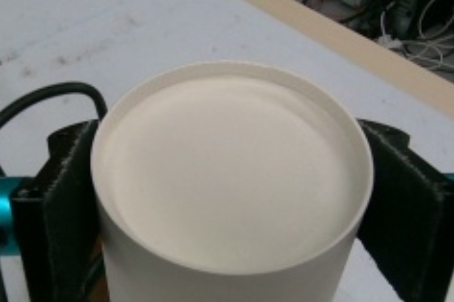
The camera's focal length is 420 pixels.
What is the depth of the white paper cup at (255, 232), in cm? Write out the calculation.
Physical size ≈ 4.9 cm
Edges: (102, 232), (354, 232)
Size in pixels = 354 − 102 = 252 px
Distance from the camera = focal length × physical size / size in pixels = 420 × 4.9 / 252 = 8.2 cm
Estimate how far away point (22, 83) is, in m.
0.420
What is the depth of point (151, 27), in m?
0.478
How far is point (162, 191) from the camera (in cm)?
8.5
